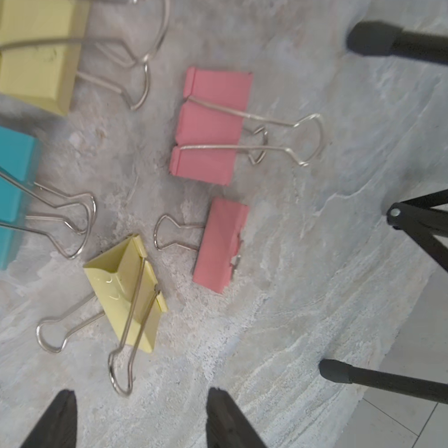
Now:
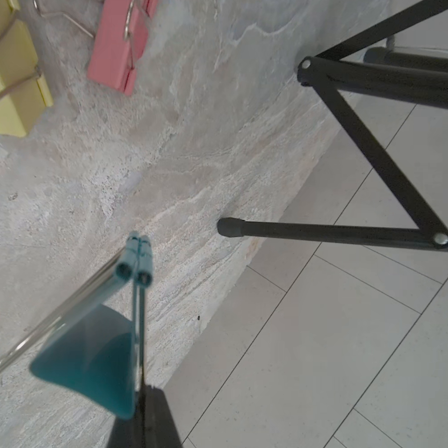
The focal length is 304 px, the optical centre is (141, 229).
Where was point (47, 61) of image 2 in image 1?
[162, 277]
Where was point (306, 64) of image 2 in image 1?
[395, 212]
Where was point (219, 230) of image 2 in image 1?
[322, 373]
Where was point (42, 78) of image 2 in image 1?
[160, 293]
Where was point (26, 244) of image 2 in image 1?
[140, 417]
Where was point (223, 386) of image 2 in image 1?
out of view
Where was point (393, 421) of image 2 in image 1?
out of view
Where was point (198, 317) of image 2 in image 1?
out of view
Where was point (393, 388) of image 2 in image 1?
out of view
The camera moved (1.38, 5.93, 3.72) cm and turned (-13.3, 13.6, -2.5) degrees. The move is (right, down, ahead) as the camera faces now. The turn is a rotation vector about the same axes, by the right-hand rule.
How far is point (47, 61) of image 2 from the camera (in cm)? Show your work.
In image 1: (162, 277)
Lens distortion: small, but non-square pixels can throw off triangulation
Estimated depth ~ 14.8 cm
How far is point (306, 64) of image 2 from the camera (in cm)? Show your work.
In image 1: (395, 212)
Lens distortion: small, but non-square pixels can throw off triangulation
Estimated depth ~ 25.6 cm
